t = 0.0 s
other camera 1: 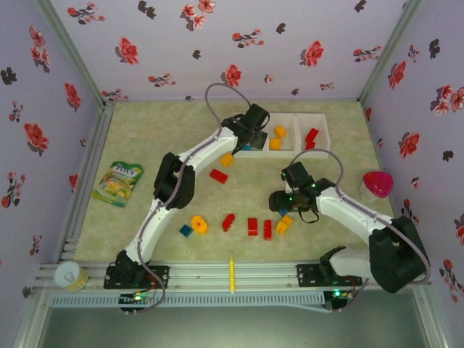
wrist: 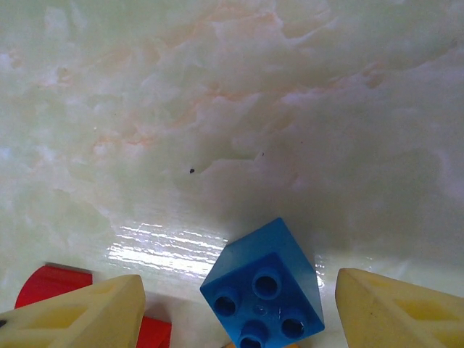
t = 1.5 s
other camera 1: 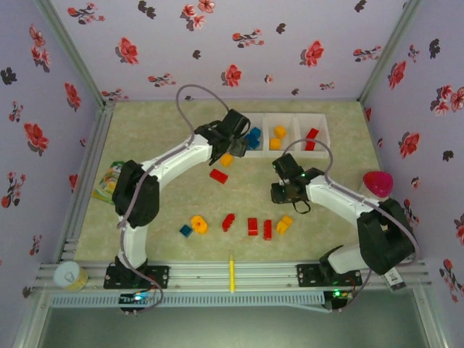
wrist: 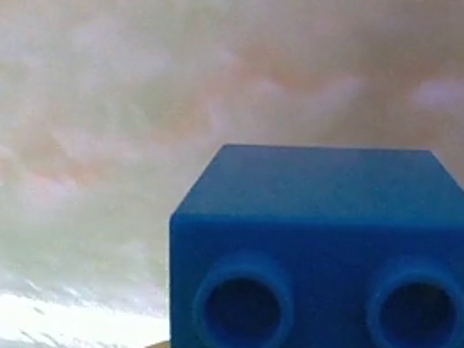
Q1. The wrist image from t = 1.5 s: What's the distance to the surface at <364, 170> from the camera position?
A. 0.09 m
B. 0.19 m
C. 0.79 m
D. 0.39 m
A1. A.

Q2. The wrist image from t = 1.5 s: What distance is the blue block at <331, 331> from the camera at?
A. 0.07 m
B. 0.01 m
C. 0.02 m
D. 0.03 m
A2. A.

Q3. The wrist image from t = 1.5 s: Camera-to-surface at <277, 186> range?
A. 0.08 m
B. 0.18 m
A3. A.

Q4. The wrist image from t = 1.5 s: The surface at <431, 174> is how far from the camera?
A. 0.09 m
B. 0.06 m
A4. A.

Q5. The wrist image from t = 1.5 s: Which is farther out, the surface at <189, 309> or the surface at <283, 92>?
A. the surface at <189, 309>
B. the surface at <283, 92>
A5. B.

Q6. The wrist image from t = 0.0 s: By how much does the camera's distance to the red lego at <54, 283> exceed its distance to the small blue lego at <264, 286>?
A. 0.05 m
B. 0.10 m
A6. A.

